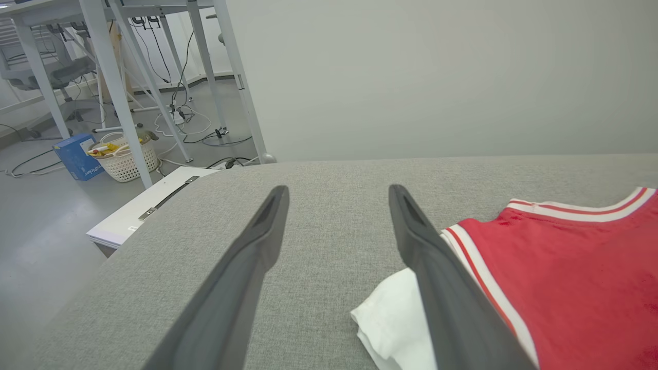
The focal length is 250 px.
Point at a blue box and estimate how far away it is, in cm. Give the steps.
Position in the image: (83, 166)
Opposite edges: (70, 137), (90, 177)
Size in pixels = √((90 - 70)² + (177 - 137)²) = 45 px
Physical size ≈ 21.1 cm
Distance from the camera = focal length × physical size / size in pixels = 250 × 21.1 / 45 = 117.2 cm
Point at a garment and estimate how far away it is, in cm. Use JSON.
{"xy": [558, 260], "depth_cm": 19.1}
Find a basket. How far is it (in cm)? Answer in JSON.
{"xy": [117, 162], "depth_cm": 109.4}
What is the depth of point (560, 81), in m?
0.47
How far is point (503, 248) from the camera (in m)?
0.20
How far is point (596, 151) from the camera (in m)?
0.53
